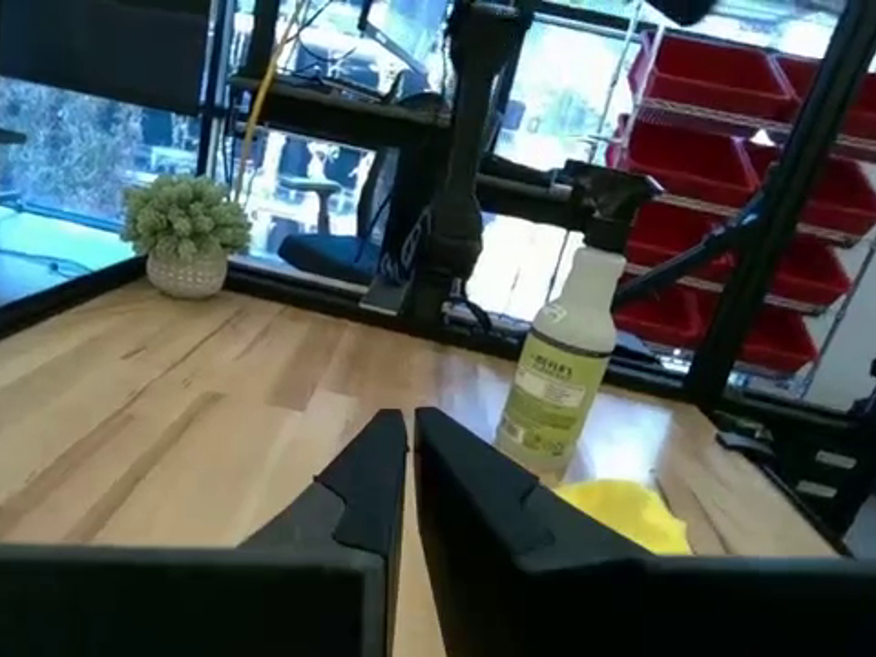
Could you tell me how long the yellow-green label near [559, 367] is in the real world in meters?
Around 0.089 m.
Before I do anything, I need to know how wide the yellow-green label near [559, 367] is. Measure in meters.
Around 0.061 m.
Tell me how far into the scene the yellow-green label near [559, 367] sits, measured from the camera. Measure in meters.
Around 0.463 m.
